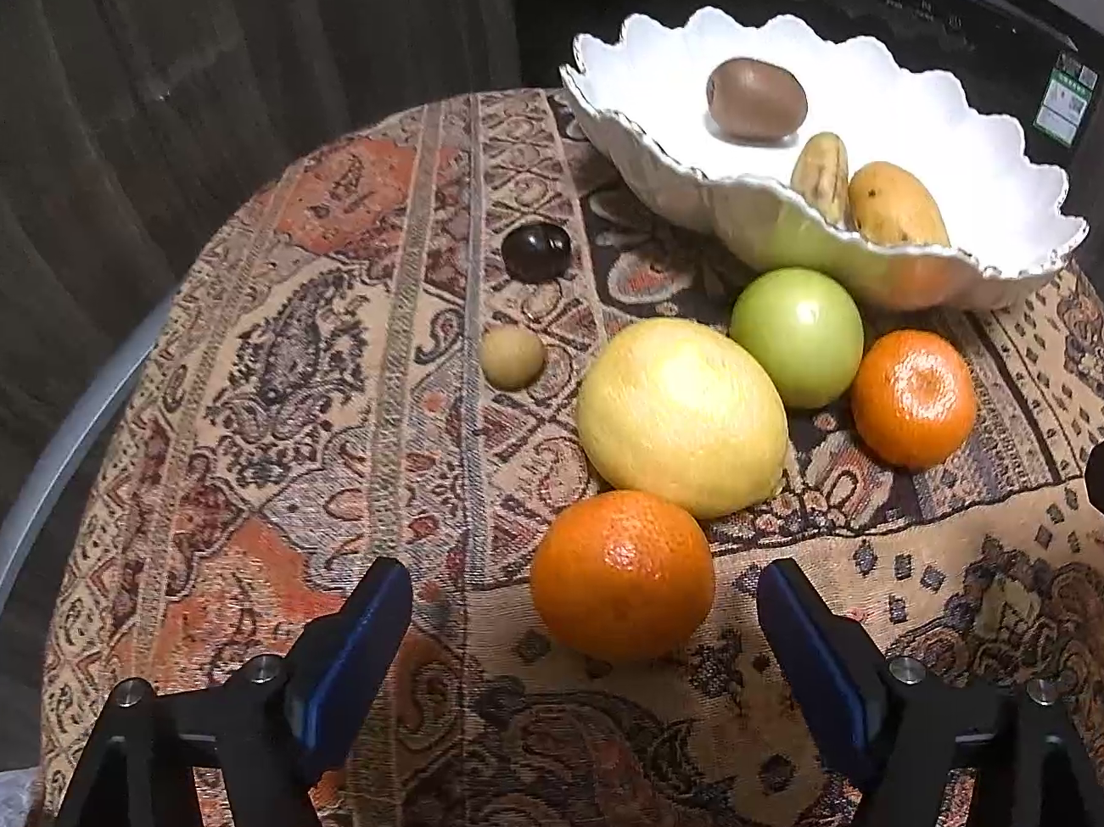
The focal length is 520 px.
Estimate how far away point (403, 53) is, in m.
0.41
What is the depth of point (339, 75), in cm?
36.2
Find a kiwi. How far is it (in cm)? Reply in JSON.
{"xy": [756, 101], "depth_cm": 24.1}
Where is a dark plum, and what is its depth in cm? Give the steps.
Position in the image: (537, 252)
Edge pixels: (501, 253), (571, 253)
Apparent size = 571 - 501 = 70 px
Real size ≈ 3.0 cm
Depth = focal length × real size / apparent size = 520 × 3.0 / 70 = 22.3 cm
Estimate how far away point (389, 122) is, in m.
0.33
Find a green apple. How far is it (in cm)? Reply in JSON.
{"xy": [796, 337], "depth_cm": 15.4}
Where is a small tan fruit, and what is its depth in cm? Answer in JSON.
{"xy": [512, 356], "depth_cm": 17.9}
